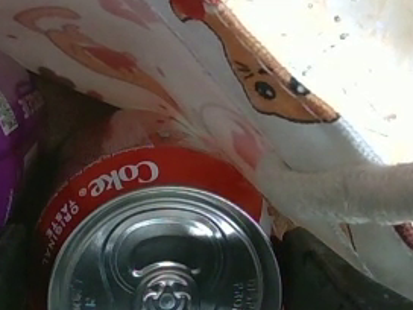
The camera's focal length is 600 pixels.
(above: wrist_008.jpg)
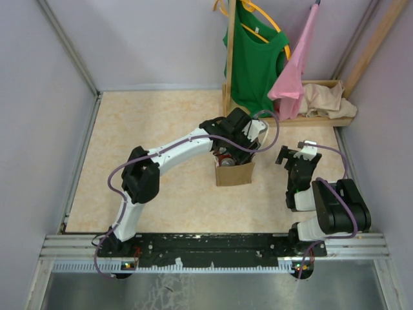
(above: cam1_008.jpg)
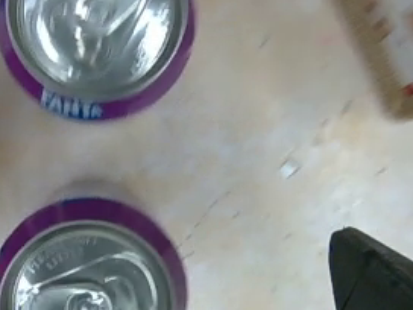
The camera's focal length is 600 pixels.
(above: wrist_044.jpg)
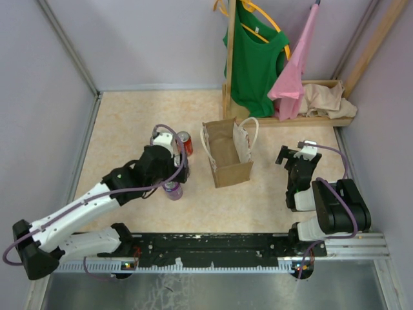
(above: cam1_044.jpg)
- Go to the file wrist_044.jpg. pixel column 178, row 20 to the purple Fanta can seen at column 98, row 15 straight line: 24 millimetres
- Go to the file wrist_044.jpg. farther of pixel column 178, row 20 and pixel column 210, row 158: pixel column 210, row 158
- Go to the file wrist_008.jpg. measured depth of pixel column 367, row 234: 115 millimetres
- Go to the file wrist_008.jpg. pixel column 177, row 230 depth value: 131 millimetres
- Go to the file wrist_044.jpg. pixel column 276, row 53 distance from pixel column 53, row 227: 166 millimetres
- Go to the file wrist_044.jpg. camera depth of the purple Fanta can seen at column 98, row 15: 177 millimetres
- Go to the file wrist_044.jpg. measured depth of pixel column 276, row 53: 302 millimetres
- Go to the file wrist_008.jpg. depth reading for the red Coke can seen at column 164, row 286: 132 millimetres
